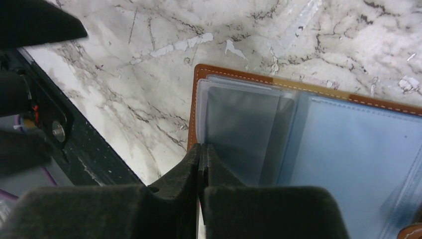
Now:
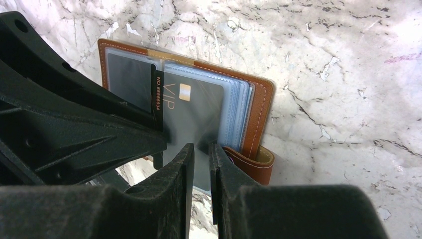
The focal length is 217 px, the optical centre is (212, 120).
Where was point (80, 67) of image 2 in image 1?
[129, 69]
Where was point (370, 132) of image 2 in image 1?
out of view
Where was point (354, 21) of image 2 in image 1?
out of view
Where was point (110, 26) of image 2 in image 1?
[197, 35]
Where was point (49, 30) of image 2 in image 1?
[87, 14]
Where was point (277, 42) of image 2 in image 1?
out of view
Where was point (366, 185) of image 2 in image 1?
out of view
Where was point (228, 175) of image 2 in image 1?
on the gripper
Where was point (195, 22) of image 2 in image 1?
[346, 67]
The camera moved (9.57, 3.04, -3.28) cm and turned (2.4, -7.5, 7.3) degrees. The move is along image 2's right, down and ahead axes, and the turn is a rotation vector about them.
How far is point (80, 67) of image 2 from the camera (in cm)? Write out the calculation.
In image 1: (129, 69)
Lens distortion: small
Corrected for the turn = (129, 69) rotated by (-2.4, 7.5, -7.3) degrees = (156, 89)
Disparity in x = 156 − 80 = 76 px
Pixels from centre = 156 − 212 = -56 px
Depth = (focal length × move right − pixels from centre × move ahead) / disparity = (217 × 9.57 − (-56) × (-3.28)) / 76 = (2076.69 − 183.68) / 76 = 1893.01 / 76 = 24.9 cm
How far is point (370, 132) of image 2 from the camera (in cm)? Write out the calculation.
In image 1: out of view, so can't triangulate
Depth by eye ≈ 10.2 cm
